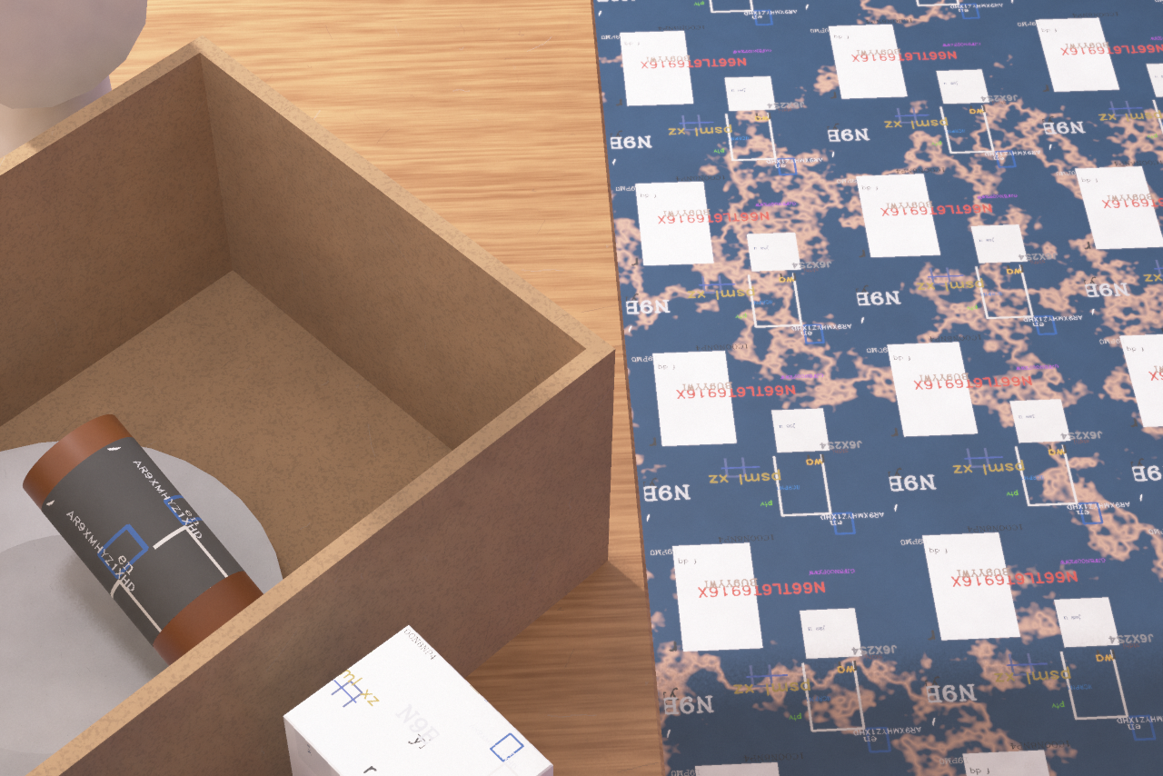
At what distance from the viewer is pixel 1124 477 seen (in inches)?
82.39

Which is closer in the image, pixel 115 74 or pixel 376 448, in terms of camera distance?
pixel 376 448

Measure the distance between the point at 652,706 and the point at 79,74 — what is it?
44.4 cm

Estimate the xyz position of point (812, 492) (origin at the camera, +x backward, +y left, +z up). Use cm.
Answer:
(-207.8, -20.1, -9.1)

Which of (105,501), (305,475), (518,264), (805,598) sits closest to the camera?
(105,501)

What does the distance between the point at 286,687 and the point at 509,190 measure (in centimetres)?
43.6

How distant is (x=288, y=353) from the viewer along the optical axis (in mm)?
1322

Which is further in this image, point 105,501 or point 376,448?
point 376,448

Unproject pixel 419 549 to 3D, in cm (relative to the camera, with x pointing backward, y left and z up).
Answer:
(-107.9, 7.3, -7.3)

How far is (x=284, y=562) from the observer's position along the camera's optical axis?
1233mm

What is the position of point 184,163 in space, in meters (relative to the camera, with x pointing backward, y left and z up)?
(-1.274, 0.212, 0.120)

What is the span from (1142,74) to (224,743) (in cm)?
162.0

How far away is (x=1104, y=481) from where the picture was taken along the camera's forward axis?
2.090m

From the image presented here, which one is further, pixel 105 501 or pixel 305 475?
pixel 305 475

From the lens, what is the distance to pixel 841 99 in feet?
7.842

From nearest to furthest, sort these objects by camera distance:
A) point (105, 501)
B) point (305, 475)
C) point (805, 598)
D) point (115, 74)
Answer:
point (105, 501) < point (305, 475) < point (115, 74) < point (805, 598)

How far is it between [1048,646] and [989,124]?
0.616m

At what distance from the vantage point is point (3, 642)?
119.5 centimetres

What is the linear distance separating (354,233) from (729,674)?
839mm

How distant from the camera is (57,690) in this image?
3.864ft

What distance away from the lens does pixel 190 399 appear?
130.1 cm

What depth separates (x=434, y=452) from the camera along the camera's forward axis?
127.9cm

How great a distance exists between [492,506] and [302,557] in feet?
0.547
